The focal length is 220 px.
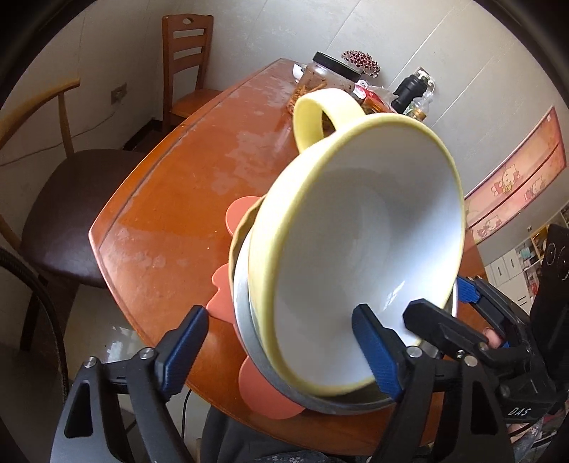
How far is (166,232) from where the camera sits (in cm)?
15.7

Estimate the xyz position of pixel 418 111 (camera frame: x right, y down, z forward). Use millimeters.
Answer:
(325, -329, 371)

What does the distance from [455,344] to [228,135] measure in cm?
30.4

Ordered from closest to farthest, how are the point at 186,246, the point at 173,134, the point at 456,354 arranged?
the point at 456,354
the point at 186,246
the point at 173,134

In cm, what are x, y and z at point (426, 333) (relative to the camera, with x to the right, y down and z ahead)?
(7.6, 4.5, 9.1)

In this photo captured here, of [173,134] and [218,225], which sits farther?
[173,134]

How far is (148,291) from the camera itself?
0.130 metres

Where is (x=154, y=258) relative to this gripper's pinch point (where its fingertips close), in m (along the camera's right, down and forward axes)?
(-0.095, -0.028, 0.013)

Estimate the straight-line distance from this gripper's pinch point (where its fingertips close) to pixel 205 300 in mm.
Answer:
56

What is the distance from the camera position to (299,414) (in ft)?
0.417

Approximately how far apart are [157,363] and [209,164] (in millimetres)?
202

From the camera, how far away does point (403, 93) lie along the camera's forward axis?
1.907 feet

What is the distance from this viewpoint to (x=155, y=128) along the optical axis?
1.108m

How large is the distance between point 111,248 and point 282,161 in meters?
0.217

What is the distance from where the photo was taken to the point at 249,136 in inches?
10.51

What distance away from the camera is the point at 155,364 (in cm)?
6.4

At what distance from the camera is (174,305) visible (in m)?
0.134

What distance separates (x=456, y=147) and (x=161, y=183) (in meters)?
1.705

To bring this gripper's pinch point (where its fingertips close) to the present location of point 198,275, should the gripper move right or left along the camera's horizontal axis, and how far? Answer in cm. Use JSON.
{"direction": "left", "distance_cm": 6.2}

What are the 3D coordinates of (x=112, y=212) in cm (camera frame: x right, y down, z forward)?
(-14.5, -3.1, 14.3)

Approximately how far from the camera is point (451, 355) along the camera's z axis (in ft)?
0.238

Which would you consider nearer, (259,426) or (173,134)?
(259,426)

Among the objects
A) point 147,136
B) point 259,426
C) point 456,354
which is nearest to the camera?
point 456,354

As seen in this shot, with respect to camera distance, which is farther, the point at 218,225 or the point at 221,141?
the point at 221,141

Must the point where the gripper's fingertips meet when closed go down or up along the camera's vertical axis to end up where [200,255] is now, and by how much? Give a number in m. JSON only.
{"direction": "up", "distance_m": 0.030}

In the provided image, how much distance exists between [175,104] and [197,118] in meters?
0.831

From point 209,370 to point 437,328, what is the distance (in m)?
0.137
